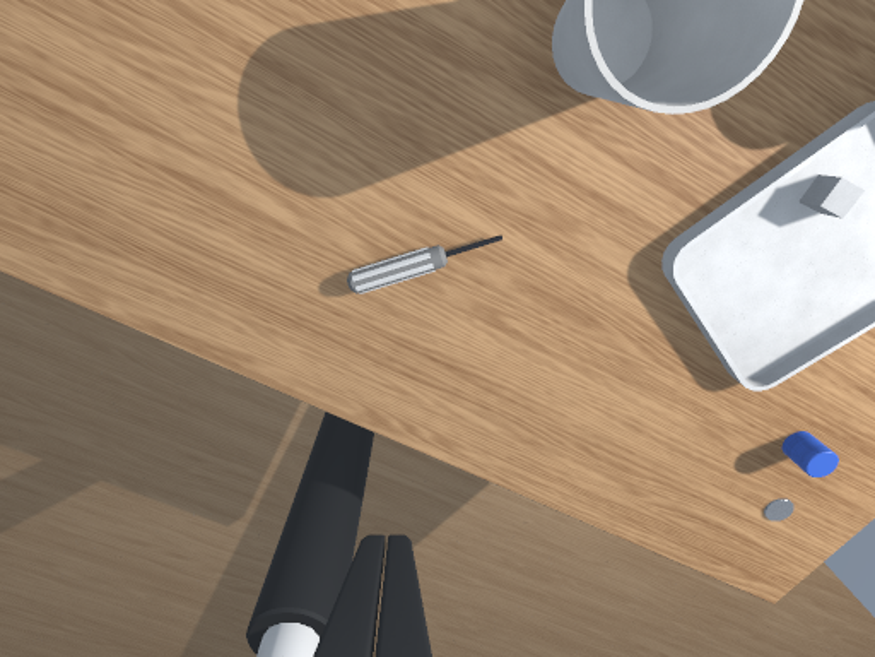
### How far ahead of the fingertips is the cube, measured along the gripper's pointing direction? A rough figure will do.
23 centimeters

### Looking through the wrist camera, do I go up or down to face the cube head-on?
up

### In the gripper's frame of reference, is the cup up or down from the jaws' axis, and how much? A rough figure will do.
12 centimeters up

